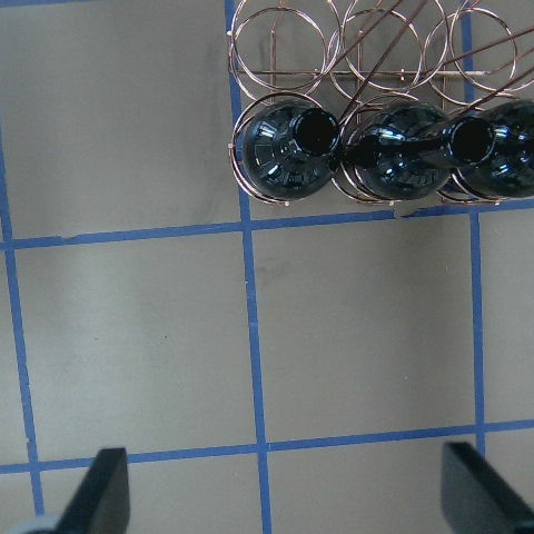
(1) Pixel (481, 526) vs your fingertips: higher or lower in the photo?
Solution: In the photo, pixel (481, 526) appears lower than the fingertips.
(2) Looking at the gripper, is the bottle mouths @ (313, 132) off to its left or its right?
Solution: I'm going with right.
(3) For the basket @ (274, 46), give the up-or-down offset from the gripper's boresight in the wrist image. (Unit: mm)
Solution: 244 millimetres up.
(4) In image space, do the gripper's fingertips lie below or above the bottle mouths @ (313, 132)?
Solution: In the image, the gripper's fingertips are below the bottle mouths @ (313, 132).
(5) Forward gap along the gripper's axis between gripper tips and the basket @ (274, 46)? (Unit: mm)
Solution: 374 millimetres.
